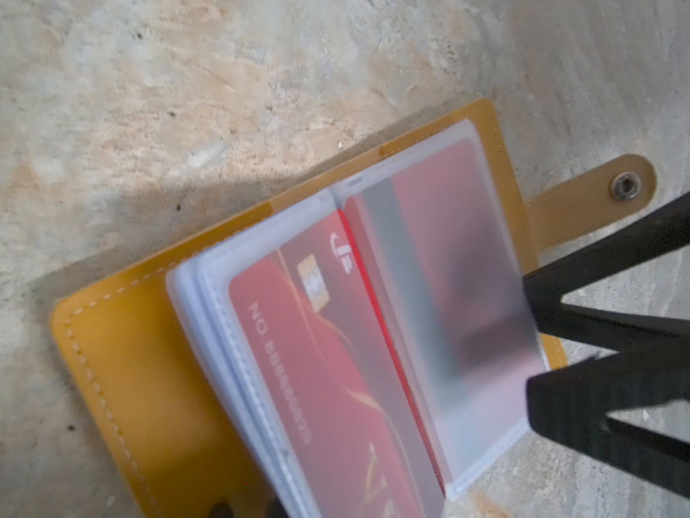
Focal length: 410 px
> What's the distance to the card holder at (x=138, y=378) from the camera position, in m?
0.079 meters
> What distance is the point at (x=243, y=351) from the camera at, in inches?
2.8 inches
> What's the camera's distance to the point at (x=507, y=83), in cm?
19.5 centimeters
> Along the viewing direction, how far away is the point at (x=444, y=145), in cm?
14.4 centimeters
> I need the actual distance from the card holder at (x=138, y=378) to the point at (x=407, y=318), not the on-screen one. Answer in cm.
7.5 centimeters
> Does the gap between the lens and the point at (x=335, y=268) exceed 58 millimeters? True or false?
true
